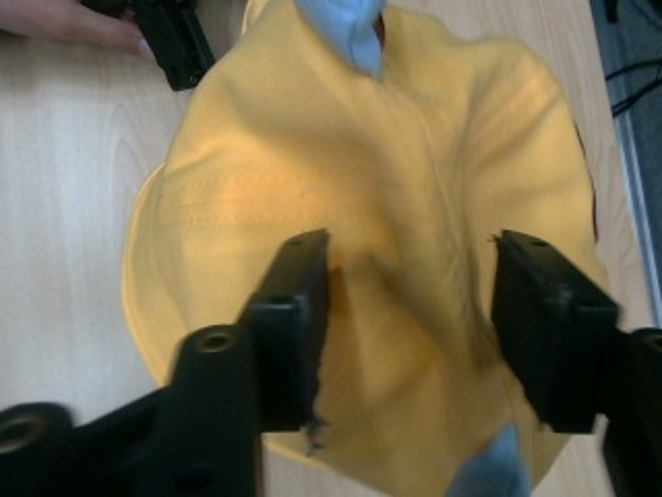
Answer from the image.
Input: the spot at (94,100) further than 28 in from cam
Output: No
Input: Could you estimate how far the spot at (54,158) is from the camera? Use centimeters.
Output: ~34.9 cm
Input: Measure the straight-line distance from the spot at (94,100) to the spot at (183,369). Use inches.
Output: ~14.1 in
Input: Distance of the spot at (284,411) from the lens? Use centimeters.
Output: ~8.0 cm
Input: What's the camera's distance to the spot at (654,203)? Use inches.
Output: ~46.3 in
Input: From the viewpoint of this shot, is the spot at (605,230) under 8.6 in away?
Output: No
